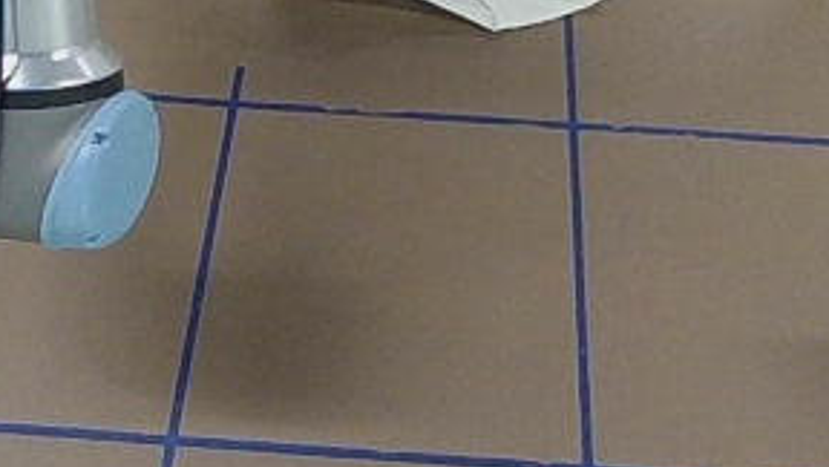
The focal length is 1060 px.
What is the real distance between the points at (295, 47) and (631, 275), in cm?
48.5
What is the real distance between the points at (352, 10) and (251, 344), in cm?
46.4
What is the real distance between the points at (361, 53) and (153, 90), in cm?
25.3
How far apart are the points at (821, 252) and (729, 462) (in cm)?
26.9
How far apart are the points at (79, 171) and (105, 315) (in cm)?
41.8
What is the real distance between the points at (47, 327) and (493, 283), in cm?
46.4
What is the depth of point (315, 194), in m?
1.184
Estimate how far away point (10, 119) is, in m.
0.713
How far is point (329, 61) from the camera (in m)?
1.295
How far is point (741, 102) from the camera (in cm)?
126.2
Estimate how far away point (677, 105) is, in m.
1.259
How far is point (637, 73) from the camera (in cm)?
128.3
